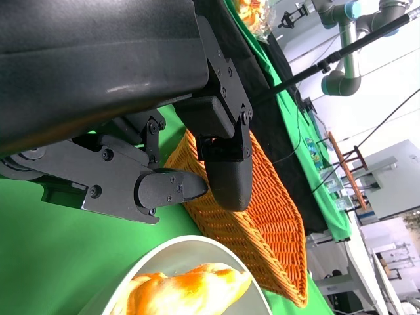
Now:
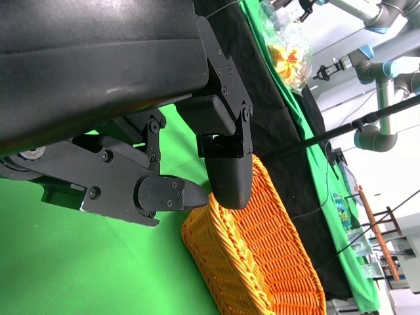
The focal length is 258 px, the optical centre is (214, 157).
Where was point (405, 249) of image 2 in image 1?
[371, 183]
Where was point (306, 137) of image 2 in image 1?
[275, 83]
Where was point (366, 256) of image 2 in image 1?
[337, 192]
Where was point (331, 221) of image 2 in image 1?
[305, 163]
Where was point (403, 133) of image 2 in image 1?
[366, 77]
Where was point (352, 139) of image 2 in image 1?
[319, 86]
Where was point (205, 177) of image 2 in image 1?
[179, 123]
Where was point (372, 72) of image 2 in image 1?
[335, 15]
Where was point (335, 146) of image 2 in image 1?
[304, 96]
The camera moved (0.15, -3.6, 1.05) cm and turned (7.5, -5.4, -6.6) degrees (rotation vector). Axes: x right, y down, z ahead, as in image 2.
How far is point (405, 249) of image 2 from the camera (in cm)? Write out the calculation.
In image 1: (371, 183)
Lens distortion: small
Corrected for the turn = (371, 183) rotated by (-7.5, 5.4, 6.6) degrees = (405, 242)
Shift in y = 242 - 249 = -7 px, too small to triangulate
Depth by eye ≈ 123.8 cm
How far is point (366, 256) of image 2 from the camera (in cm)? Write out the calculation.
In image 1: (337, 192)
Lens distortion: small
Corrected for the turn = (337, 192) rotated by (-7.5, 5.4, 6.6) degrees = (365, 247)
Shift in y = 247 - 256 = -9 px, too small to triangulate
Depth by eye ≈ 90.3 cm
